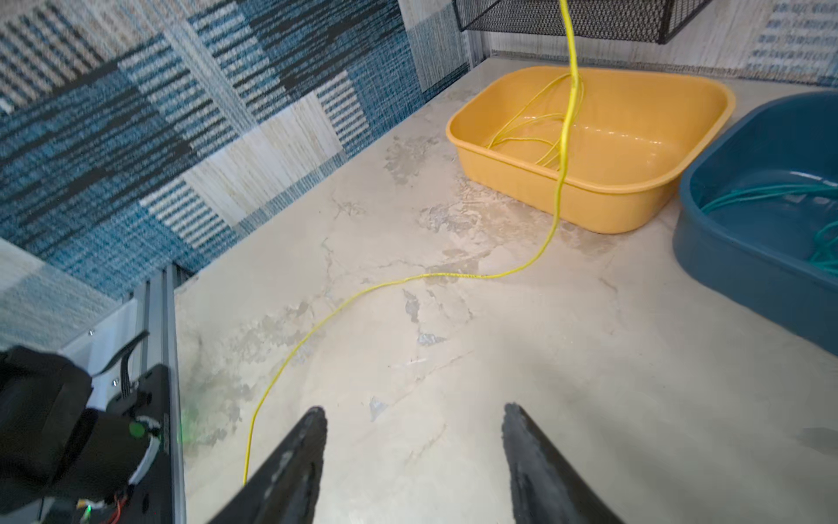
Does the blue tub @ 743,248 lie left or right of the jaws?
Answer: Right.
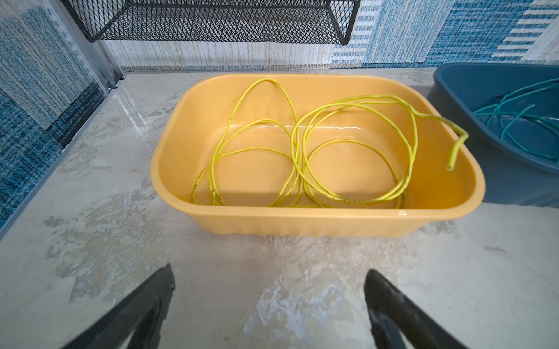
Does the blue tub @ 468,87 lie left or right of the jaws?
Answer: Right.
